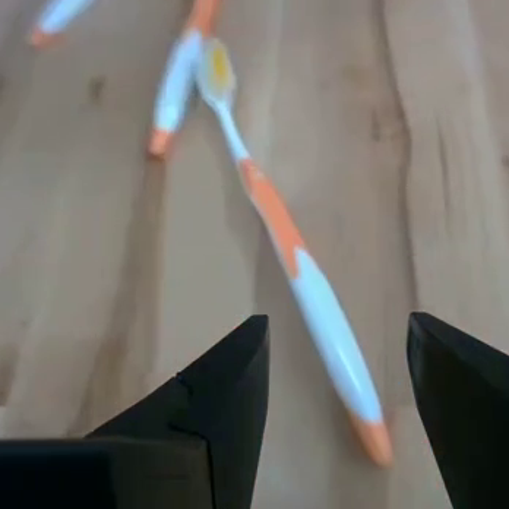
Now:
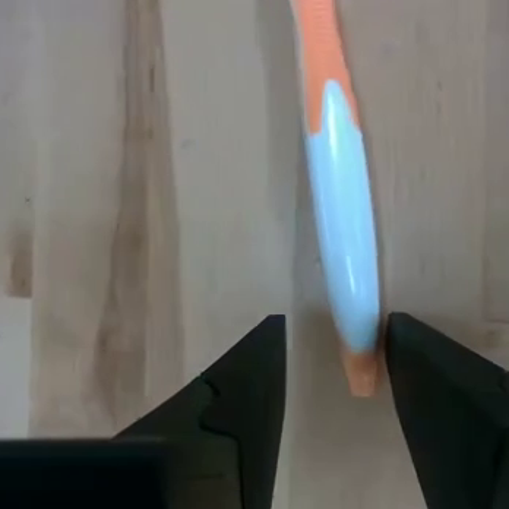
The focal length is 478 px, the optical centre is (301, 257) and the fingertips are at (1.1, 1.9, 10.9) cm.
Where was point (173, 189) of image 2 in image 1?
[156, 314]
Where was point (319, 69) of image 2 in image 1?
[288, 239]
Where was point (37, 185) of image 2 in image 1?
[35, 312]
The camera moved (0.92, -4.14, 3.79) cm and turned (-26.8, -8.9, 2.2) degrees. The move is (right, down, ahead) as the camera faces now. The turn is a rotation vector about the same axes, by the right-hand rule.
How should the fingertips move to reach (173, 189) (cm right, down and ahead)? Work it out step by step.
In image 1: (156, 314)
Lens distortion: small
Corrected for the turn = (156, 314) rotated by (26.8, 8.9, -2.2) degrees = (228, 89)
Shift in y = 89 − 189 = -100 px
Pixels from centre = 89 − 257 = -168 px
Depth = (focal length × move down − pixels from centre × move ahead) ÷ shift = (478 × (-4.14) − (-168) × 3.79) ÷ (-100) = (-1978.92 − (-636.72)) ÷ (-100) = -1342.2 ÷ (-100) = 13.4 cm
Right of the camera = (x − centre x) × depth ÷ focal length = (173 − 301) × 13.4 ÷ 478 = -3.6 cm
Down from the camera = (y − centre y) × depth ÷ focal length = (189 − 257) × 13.4 ÷ 478 = -1.9 cm
From the fingertips = (right, down, depth) − fingertips = (-3.6, -1.9, 13.4) − (1.1, 1.9, 10.9) = (-4.7, -3.8, 2.5) cm
Is that point where the fingertips would close? no
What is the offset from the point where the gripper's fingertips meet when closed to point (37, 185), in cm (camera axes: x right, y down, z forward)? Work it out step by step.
In image 1: (35, 312)
Lens distortion: small
Corrected for the turn = (35, 312) rotated by (26.8, 8.9, -2.2) degrees = (113, 94)
Shift in y = 94 − 185 = -91 px
Pixels from centre = 94 − 257 = -163 px
Depth = (focal length × move down − pixels from centre × move ahead) ÷ shift = (478 × (-4.14) − (-163) × 3.79) ÷ (-91) = (-1978.92 − (-617.77)) ÷ (-91) = -1361.15 ÷ (-91) = 15.0 cm
Right of the camera = (x − centre x) × depth ÷ focal length = (37 − 301) × 15.0 ÷ 478 = -8.3 cm
Down from the camera = (y − centre y) × depth ÷ focal length = (185 − 257) × 15.0 ÷ 478 = -2.3 cm
From the fingertips = (right, down, depth) − fingertips = (-8.3, -2.3, 15.0) − (1.1, 1.9, 10.9) = (-9.4, -4.2, 4.1) cm
Is that point where the fingertips would close? no
